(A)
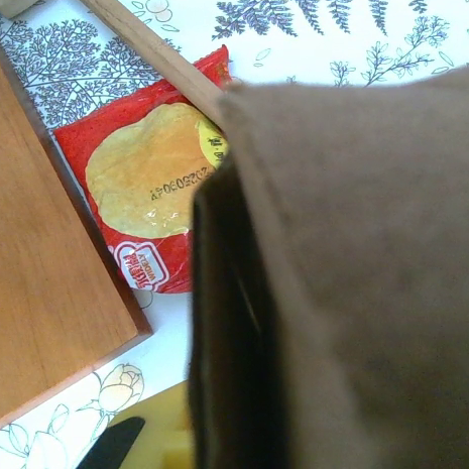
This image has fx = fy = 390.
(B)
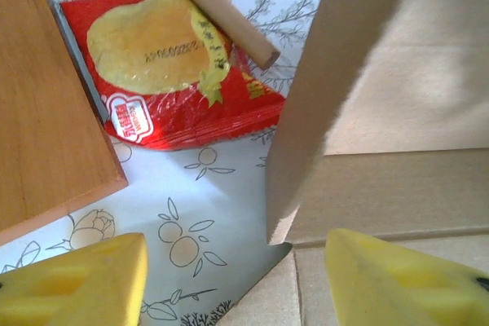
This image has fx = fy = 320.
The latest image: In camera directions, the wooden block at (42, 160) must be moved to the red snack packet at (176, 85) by 0.051m to the right, 0.030m up and 0.007m forward.
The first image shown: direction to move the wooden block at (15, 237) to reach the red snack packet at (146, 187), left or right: right
